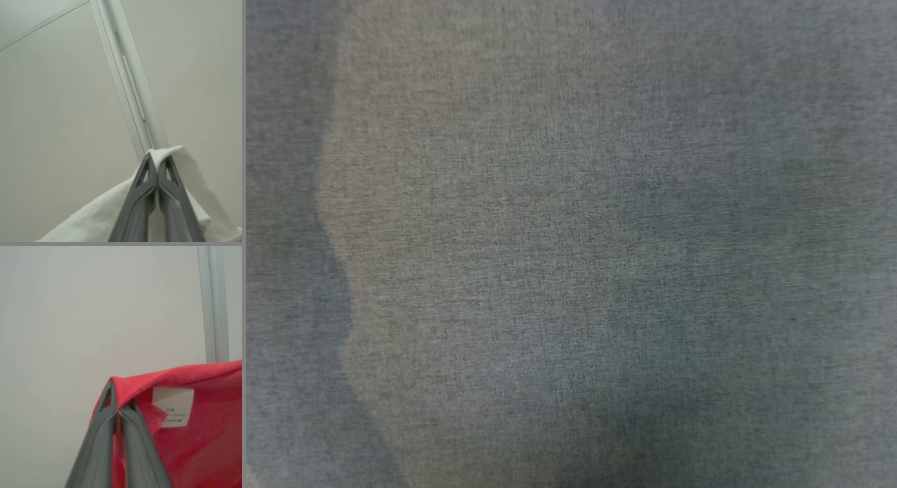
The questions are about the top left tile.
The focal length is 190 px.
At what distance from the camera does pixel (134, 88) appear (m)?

0.427 meters

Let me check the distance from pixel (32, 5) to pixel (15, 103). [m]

0.256 meters

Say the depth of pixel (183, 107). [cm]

40.8 centimeters

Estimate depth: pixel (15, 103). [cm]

55.2 centimeters

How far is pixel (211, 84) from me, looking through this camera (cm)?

38.7 centimeters

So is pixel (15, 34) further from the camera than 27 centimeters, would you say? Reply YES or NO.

YES

